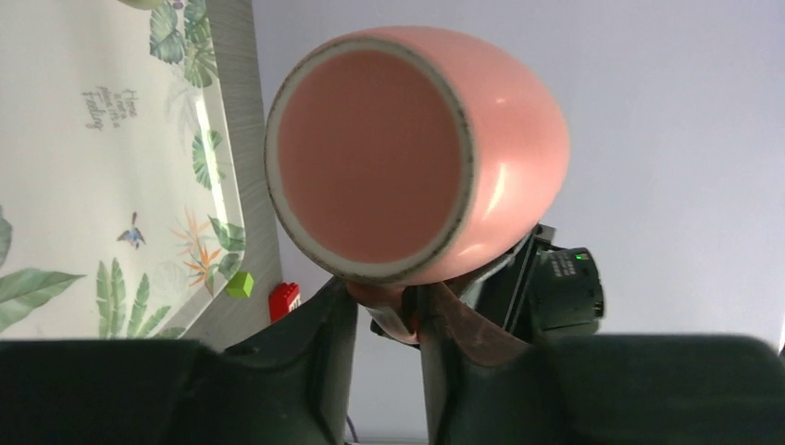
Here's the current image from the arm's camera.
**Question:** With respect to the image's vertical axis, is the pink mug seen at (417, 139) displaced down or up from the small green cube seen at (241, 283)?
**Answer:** up

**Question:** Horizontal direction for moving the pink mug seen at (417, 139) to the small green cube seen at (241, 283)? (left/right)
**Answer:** left

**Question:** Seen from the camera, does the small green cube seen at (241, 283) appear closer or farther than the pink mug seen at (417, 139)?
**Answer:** farther

